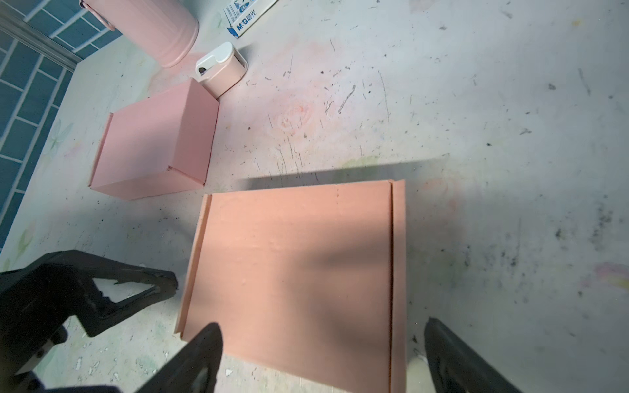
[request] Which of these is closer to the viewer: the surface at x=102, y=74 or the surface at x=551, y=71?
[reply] The surface at x=551, y=71.
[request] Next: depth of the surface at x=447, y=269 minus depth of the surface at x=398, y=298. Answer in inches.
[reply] 1.1 in.
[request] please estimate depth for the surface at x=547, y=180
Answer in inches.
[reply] 5.2 in.
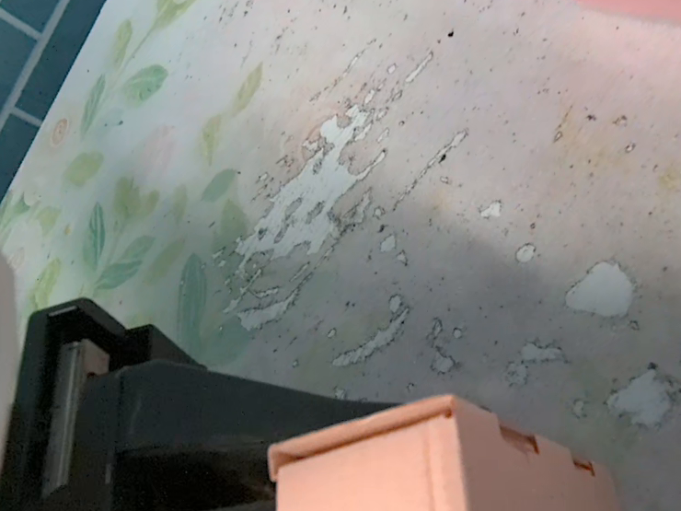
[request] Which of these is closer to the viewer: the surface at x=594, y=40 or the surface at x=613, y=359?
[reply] The surface at x=613, y=359.
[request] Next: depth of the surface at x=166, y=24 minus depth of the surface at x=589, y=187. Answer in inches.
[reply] 10.0 in.
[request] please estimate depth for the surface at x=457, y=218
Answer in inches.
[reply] 9.5 in.
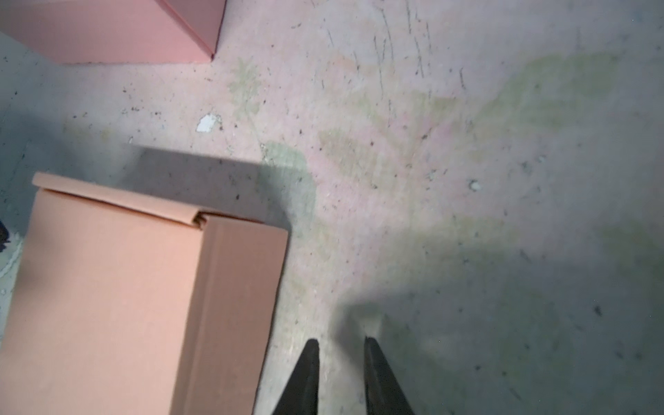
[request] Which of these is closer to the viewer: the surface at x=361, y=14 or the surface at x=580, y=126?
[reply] The surface at x=580, y=126.
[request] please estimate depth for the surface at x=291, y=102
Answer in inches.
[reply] 4.9 in.
